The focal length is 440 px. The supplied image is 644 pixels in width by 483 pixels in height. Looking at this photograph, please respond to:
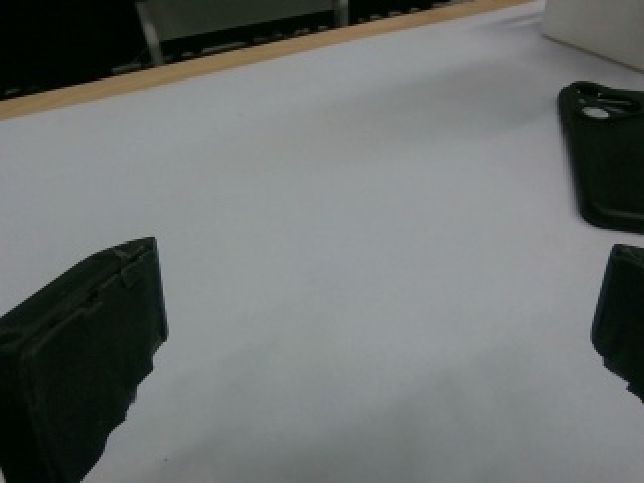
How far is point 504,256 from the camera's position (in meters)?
0.21

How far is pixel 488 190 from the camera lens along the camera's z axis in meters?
0.25

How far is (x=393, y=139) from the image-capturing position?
0.974ft

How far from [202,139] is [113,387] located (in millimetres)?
260

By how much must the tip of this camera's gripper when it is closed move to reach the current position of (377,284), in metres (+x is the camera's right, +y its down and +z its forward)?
(0.012, 0.013, 0.091)

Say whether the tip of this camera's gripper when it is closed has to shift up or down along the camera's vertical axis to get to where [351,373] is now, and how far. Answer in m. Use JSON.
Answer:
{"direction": "down", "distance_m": 0.044}

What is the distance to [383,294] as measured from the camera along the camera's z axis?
0.652 ft

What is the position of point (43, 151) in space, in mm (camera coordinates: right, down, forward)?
(-190, -61, 304)

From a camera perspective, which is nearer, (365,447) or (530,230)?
(365,447)

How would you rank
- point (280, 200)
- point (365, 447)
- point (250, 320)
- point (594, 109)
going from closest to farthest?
point (365, 447) < point (250, 320) < point (280, 200) < point (594, 109)

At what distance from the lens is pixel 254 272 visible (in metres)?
0.21

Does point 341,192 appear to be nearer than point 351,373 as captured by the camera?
No

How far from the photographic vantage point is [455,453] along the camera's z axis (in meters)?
0.15

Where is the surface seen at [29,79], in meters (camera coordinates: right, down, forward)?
(-1.093, -0.606, 1.664)

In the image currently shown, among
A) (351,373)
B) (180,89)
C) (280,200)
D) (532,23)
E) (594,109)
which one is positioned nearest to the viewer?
(351,373)

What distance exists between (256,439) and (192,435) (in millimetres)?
23

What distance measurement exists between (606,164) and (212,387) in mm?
247

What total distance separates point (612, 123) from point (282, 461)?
292 mm

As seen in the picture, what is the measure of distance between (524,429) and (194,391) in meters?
0.12

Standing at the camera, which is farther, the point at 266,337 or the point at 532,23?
the point at 532,23

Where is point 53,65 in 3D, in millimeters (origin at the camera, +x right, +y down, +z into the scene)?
(-952, -625, 1577)

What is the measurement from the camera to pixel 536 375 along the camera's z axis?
0.17m

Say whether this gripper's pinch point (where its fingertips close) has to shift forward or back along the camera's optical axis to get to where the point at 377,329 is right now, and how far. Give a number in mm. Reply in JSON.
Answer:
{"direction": "forward", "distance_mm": 72}

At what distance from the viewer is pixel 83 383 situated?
0.06m

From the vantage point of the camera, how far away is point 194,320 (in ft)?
0.63

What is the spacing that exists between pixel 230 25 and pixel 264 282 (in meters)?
1.68

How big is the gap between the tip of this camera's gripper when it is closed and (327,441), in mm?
74
